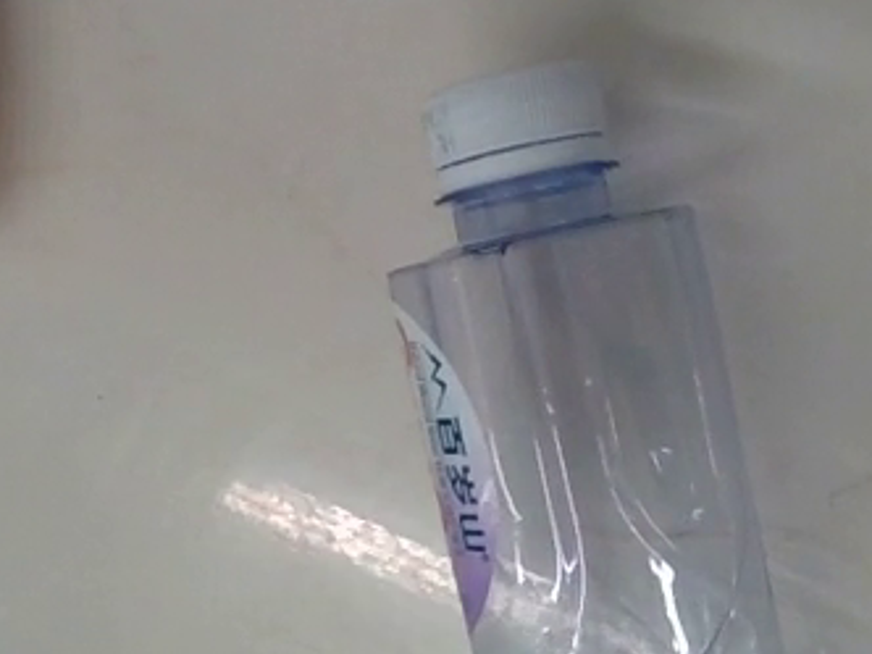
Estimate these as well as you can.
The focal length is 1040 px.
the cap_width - 16 millimetres.
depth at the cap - 170 millimetres.
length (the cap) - 30 millimetres.
